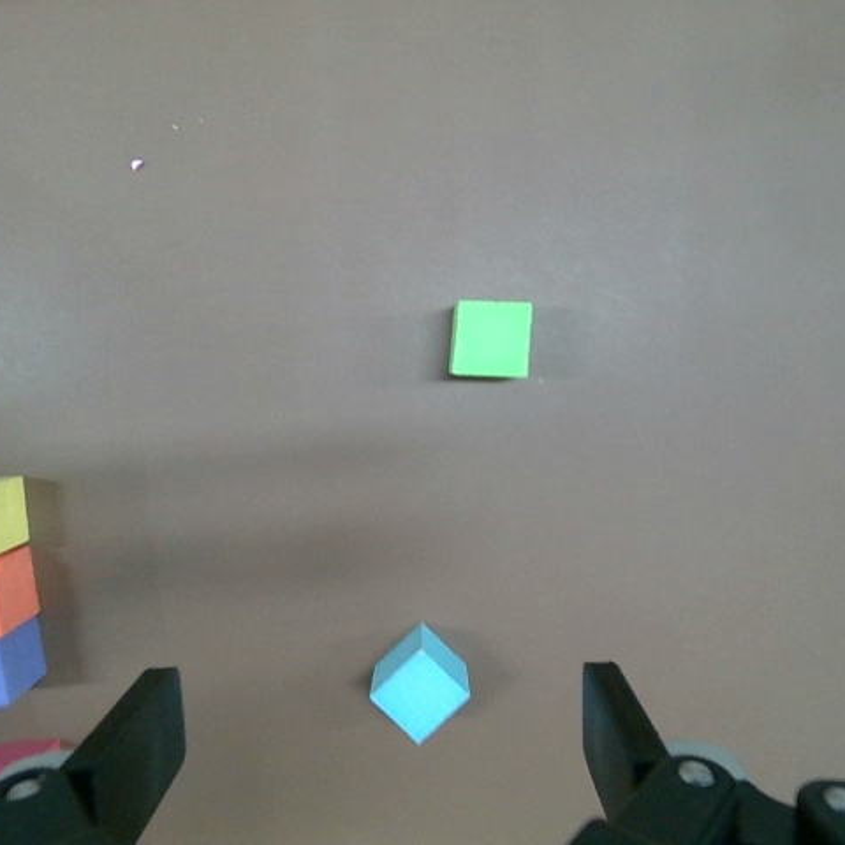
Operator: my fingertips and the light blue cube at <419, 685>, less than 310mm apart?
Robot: no
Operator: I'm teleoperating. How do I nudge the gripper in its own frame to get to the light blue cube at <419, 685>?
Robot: right 6mm, down 202mm, forward 380mm
